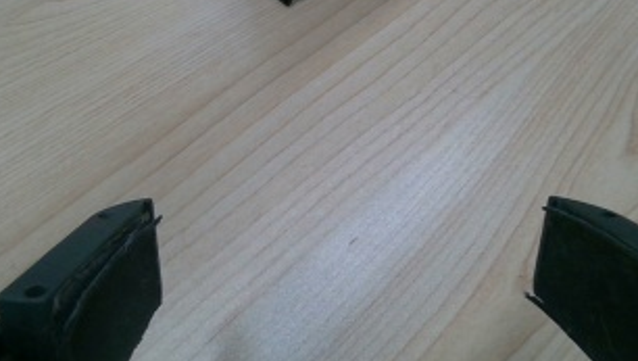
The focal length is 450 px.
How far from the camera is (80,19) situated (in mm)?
207

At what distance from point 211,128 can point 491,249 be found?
11.4 centimetres

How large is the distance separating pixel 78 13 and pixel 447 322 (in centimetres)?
20.8

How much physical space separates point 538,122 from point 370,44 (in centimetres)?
7.6

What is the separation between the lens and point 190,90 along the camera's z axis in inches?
7.42

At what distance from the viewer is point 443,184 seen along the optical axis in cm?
16.9

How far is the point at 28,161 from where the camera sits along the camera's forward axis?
0.17 m

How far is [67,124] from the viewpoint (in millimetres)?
180

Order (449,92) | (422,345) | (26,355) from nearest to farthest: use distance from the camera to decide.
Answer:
(26,355), (422,345), (449,92)

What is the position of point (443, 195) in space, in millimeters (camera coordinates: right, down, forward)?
(45, 5, 167)

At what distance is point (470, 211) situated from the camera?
16.4cm

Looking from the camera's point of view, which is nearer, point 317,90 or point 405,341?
point 405,341

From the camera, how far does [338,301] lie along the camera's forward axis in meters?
0.15

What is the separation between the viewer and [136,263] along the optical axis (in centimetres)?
8.4

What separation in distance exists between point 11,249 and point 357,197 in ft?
0.41

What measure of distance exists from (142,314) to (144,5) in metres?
0.17

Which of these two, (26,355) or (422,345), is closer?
(26,355)

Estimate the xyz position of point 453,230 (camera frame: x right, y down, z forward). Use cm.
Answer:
(4.7, 1.8, 16.1)

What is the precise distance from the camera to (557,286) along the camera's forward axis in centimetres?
9.1

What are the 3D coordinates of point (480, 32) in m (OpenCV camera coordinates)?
(0.071, -0.066, 0.206)

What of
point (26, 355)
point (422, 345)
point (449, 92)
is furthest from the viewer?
point (449, 92)

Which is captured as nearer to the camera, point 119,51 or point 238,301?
point 238,301

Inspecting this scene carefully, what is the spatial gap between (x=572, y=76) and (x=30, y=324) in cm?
20.8
